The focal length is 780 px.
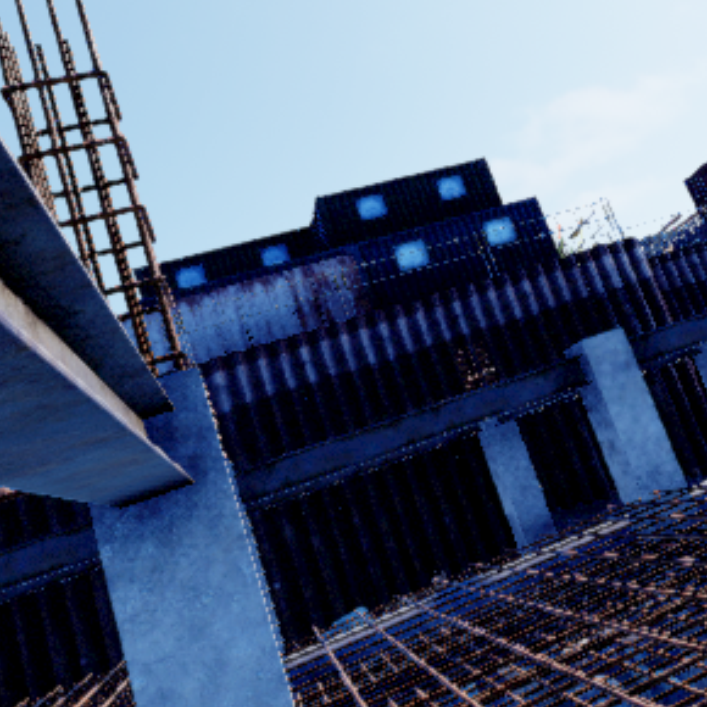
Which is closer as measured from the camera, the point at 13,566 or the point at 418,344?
the point at 13,566

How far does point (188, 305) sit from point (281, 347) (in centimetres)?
380

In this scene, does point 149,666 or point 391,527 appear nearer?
point 149,666

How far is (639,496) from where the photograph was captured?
927 cm

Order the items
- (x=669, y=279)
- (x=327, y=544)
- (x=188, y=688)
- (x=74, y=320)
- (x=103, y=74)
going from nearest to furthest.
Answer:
(x=74, y=320) → (x=188, y=688) → (x=103, y=74) → (x=327, y=544) → (x=669, y=279)

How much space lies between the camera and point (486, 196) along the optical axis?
25892 millimetres

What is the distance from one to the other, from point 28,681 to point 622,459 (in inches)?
522

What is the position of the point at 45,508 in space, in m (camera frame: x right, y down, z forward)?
(-6.33, 3.12, 17.73)

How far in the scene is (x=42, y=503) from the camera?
17.8 meters

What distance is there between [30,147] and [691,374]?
19089mm

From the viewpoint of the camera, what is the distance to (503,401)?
31.3ft

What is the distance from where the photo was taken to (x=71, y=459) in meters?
1.96

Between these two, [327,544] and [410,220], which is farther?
[410,220]

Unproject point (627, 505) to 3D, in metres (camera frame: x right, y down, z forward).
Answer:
(3.17, 1.71, 8.83)

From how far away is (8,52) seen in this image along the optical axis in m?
4.38

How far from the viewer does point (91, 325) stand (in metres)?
2.20

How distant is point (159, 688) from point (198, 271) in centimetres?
2392

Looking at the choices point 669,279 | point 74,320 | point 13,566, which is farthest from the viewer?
point 669,279

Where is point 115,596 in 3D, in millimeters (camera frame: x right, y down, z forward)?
(-1004, 1029, 3680)

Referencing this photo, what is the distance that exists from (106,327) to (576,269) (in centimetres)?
1935

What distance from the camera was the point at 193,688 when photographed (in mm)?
3638

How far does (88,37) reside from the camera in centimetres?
428

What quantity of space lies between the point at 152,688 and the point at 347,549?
1493cm
